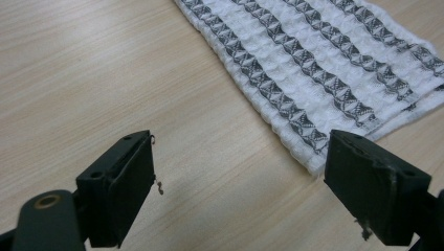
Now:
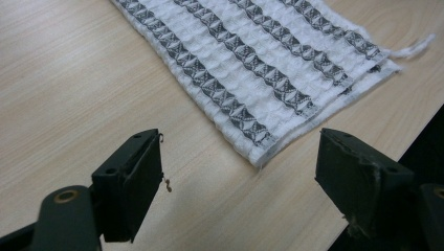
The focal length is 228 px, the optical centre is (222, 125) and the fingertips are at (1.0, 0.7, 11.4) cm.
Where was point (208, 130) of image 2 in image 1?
[262, 132]
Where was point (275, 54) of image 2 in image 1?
[334, 62]
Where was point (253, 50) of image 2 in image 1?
[312, 56]
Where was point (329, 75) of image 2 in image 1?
[392, 89]
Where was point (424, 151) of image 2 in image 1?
out of view
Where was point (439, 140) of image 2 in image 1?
out of view
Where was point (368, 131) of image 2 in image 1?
[432, 152]
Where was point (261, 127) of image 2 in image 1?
[320, 135]
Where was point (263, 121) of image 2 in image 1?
[322, 129]
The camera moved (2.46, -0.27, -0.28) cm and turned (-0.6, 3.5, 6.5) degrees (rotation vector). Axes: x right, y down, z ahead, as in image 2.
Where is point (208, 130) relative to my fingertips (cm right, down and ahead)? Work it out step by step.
Same point in image 1: (262, 132)
Lens distortion: small
With the camera's turn undone = (262, 132) rotated by (0.6, -3.5, -6.5) degrees = (248, 126)
Shift in x = 248 - 208 = 40 px
Pixels from centre = 248 - 222 = 26 px
Depth = (focal length * move right - pixels from centre * move ahead) / shift = (228 * 2.46 - 26 * (-0.28)) / 40 = (560.88 - (-7.28)) / 40 = 568.16 / 40 = 14.2 cm
Right of the camera = (x - centre x) * depth / focal length = (208 - 222) * 14.2 / 228 = -0.9 cm
Down from the camera = (y - centre y) * depth / focal length = (130 - 125) * 14.2 / 228 = 0.3 cm
Offset = (right, down, depth) - fingertips = (-0.9, 0.3, 14.2) - (1.0, 0.7, 11.4) = (-1.9, -0.4, 2.8) cm
Between the fingers? no
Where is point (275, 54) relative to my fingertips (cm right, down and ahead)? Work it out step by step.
Same point in image 1: (334, 62)
Lens distortion: small
With the camera's turn undone = (334, 62) rotated by (0.6, -3.5, -6.5) degrees = (310, 50)
Shift in x = 310 - 275 = 35 px
Pixels from centre = 310 - 222 = 88 px
Depth = (focal length * move right - pixels from centre * move ahead) / shift = (228 * 2.46 - 88 * (-0.28)) / 35 = (560.88 - (-24.64)) / 35 = 585.52 / 35 = 16.7 cm
Right of the camera = (x - centre x) * depth / focal length = (275 - 222) * 16.7 / 228 = 3.9 cm
Down from the camera = (y - centre y) * depth / focal length = (54 - 125) * 16.7 / 228 = -5.2 cm
Offset = (right, down, depth) - fingertips = (3.9, -5.2, 16.7) - (1.0, 0.7, 11.4) = (2.9, -5.9, 5.3) cm
Between the fingers? no
